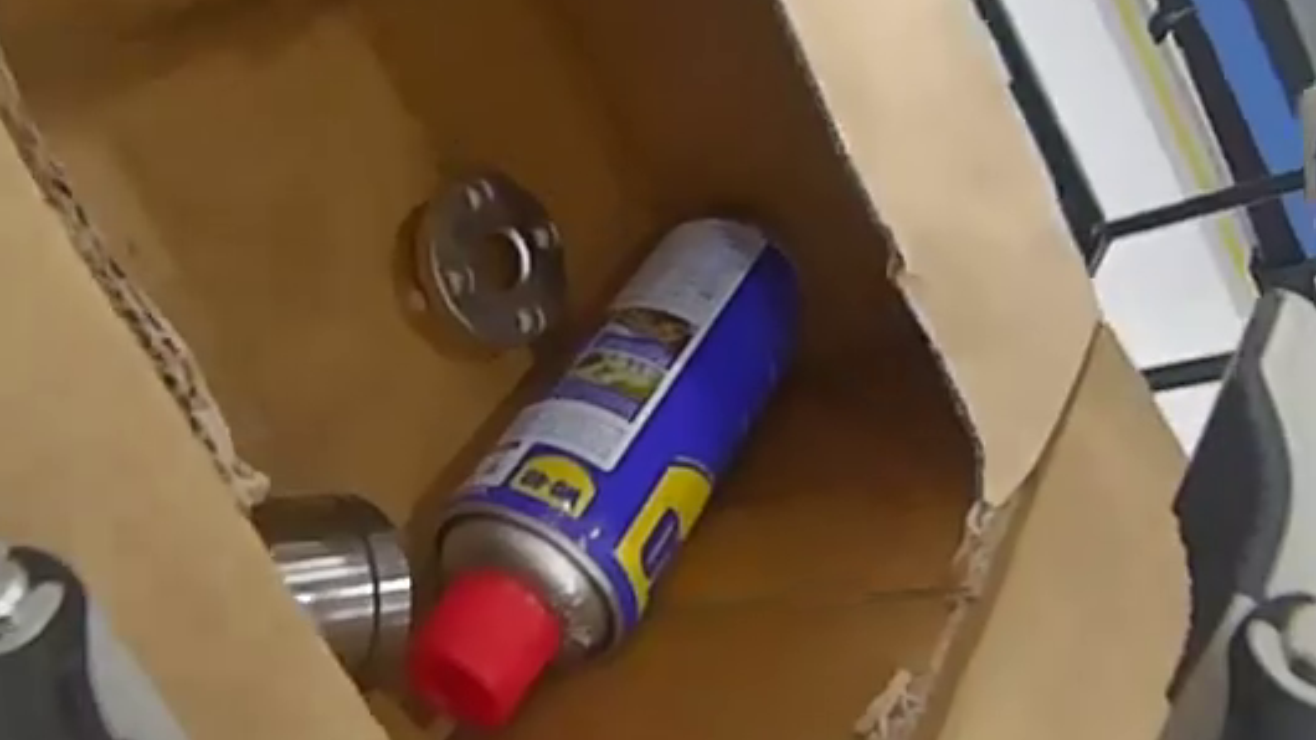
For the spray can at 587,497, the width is 6.0 cm.
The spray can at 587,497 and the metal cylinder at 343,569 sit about 7.5 cm from each other.
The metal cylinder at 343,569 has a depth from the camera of 28.1 cm.
